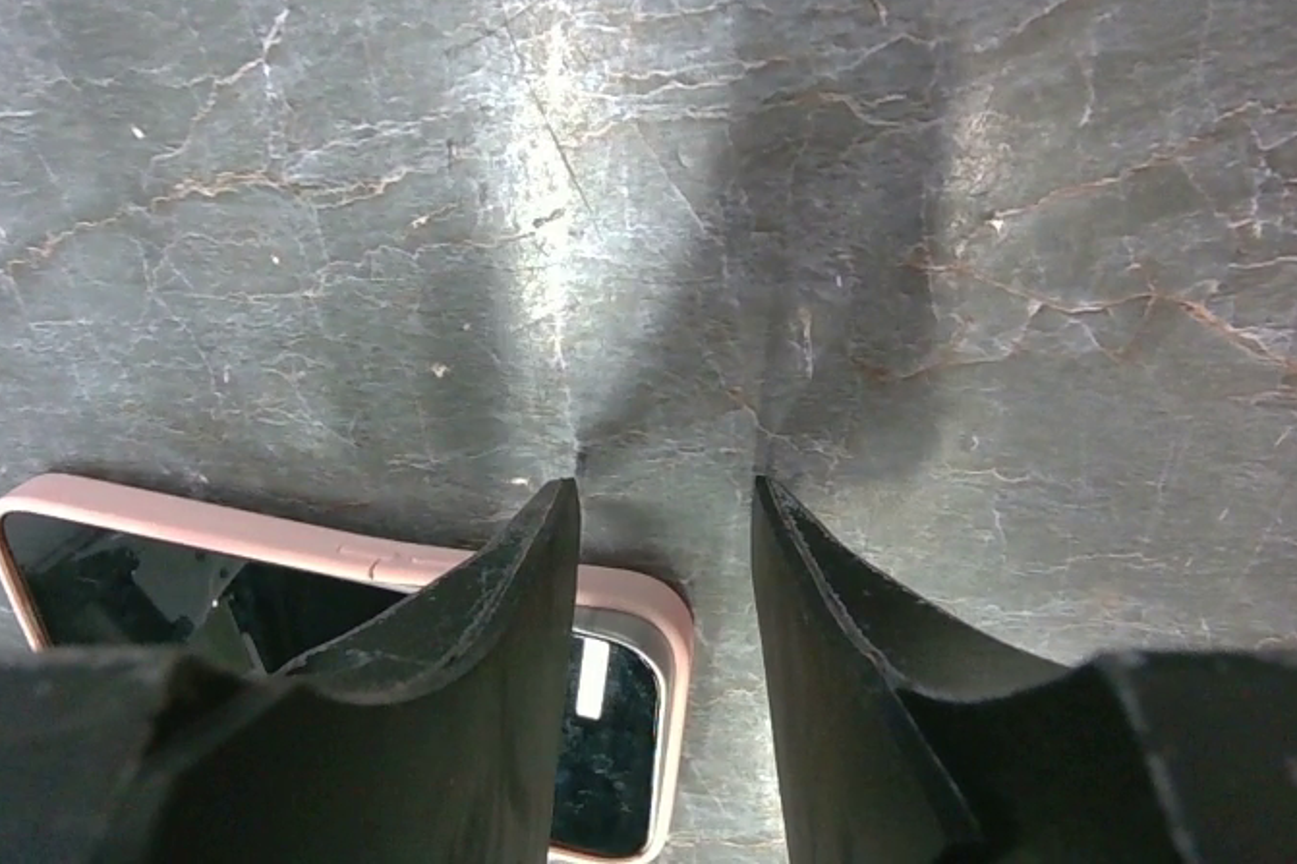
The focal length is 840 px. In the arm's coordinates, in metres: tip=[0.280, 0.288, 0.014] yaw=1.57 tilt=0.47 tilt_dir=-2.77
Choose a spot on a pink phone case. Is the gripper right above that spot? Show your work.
Pink phone case: at (89, 501)
Going straight down, the gripper lands at: (669, 484)
Offset right in the image: about -0.122 m
Offset up in the image: about -0.012 m
Image right, in the arm's axes = (cos(yaw), sin(yaw)) = (cos(1.57), sin(1.57)) = (0.001, 1.000)
Image up, in the arm's axes = (-sin(yaw), cos(yaw)) = (-1.000, 0.001)
Move = offset right * image right + offset up * image up = -0.122 * (0.001, 1.000) + (-0.012) * (-1.000, 0.001) = (0.012, -0.122) m
Target = tip + move = (0.280, 0.288) + (0.012, -0.122) = (0.292, 0.166) m
Length of the move = sqrt(0.012^2 + (-0.122)^2) = 0.123 m
Lined up (within 0.02 m)? 0.123 >= 0.02, so no
